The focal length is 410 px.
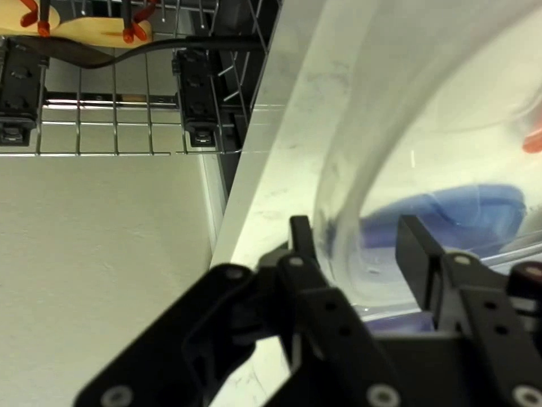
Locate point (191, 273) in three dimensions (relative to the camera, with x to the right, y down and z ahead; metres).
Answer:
(-0.112, 0.099, 0.584)

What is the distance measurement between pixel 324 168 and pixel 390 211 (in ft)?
0.197

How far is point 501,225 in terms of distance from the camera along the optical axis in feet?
0.952

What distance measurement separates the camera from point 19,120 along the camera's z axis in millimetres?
479

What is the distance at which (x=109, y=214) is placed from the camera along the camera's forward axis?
1.963ft

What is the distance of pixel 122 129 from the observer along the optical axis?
570mm

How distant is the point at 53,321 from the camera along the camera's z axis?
0.512 meters

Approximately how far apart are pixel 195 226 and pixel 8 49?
0.328m

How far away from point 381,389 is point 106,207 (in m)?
0.591

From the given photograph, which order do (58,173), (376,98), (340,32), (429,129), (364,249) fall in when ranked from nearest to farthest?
(340,32)
(376,98)
(429,129)
(364,249)
(58,173)

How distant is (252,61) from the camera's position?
1.706ft

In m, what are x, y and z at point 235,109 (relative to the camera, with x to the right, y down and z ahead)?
(-0.049, -0.129, 0.570)

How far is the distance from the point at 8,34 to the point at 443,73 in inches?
21.09

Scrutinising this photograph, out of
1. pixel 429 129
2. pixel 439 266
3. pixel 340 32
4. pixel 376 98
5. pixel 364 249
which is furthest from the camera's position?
pixel 364 249

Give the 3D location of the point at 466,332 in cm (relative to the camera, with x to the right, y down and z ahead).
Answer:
(4.4, 2.9, 9.2)

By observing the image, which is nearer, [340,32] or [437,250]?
[437,250]

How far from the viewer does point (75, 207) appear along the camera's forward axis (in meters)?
0.591

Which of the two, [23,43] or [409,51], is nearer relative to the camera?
[409,51]

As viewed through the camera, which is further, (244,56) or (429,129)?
(244,56)

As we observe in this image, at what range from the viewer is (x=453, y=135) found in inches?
9.35

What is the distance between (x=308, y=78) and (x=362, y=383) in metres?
0.151

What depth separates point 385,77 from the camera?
0.202 metres

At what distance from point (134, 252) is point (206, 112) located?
217 mm
